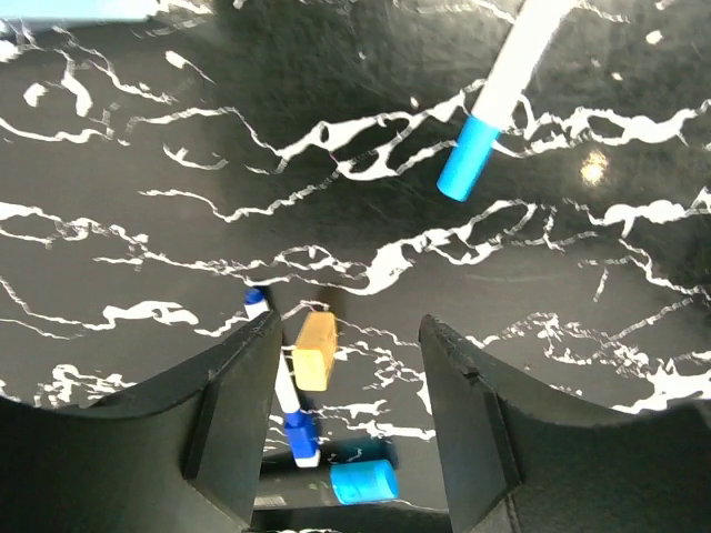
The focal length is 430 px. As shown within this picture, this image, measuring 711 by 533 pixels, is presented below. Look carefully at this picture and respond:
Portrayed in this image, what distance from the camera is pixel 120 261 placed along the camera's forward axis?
21.6cm

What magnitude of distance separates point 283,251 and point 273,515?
19.6 cm

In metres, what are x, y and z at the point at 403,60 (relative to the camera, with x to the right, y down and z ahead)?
(0.017, -0.078, 0.161)

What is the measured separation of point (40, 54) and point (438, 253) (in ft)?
0.611

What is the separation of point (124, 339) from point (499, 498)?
22.4 cm

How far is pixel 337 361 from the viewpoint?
0.739ft

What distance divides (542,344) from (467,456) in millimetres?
128

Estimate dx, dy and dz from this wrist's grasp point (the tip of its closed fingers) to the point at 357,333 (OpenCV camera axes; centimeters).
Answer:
(0.2, 1.2, 6.7)

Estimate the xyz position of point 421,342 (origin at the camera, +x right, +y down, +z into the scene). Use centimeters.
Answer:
(3.0, 3.4, 20.3)

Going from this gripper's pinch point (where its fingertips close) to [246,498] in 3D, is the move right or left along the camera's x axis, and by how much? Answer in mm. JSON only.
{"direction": "left", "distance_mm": 26}

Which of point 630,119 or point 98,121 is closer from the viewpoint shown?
point 630,119

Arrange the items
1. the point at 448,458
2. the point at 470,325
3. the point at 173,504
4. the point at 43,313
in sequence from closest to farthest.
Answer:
the point at 173,504
the point at 448,458
the point at 470,325
the point at 43,313

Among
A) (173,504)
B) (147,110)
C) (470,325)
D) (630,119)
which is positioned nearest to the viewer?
(173,504)

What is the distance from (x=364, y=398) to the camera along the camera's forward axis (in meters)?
0.234

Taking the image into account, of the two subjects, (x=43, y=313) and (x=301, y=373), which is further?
(x=43, y=313)

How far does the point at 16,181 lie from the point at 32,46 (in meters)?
0.064

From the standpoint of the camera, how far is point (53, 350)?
249 millimetres

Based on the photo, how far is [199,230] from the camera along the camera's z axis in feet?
0.665

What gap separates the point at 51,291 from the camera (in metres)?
0.230

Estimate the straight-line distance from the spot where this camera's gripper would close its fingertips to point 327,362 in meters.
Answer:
0.051

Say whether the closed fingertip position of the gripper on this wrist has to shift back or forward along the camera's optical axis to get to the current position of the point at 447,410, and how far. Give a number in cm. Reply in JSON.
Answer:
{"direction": "back", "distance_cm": 3.5}

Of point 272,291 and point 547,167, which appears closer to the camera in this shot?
point 547,167

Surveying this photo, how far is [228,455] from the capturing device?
0.300 feet

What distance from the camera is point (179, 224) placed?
0.203 metres

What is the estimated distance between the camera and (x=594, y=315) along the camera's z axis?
196mm

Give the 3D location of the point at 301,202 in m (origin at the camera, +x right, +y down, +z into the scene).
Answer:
(-0.024, -0.030, 0.190)

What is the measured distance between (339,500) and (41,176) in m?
0.229
